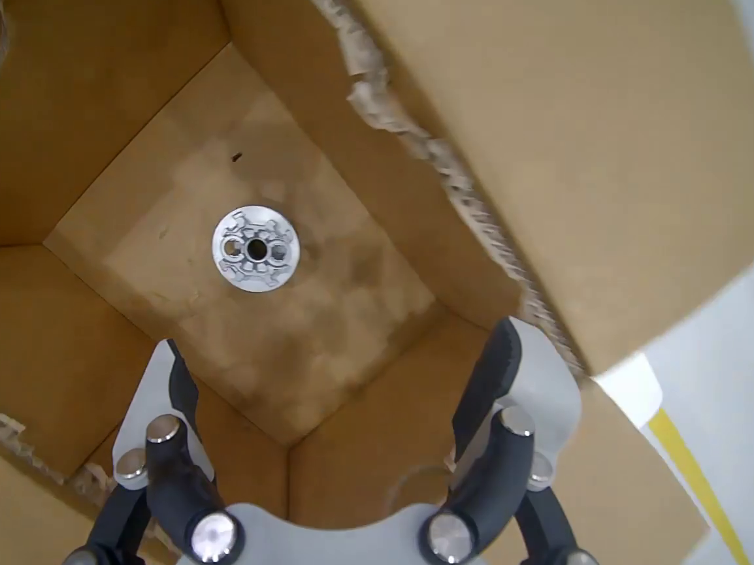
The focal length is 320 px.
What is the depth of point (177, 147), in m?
0.245
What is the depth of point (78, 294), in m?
0.241
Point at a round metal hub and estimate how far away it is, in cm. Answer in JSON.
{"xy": [255, 247], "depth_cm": 23.0}
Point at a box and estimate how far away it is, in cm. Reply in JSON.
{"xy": [589, 185], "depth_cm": 13.3}
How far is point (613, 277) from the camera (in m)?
0.149
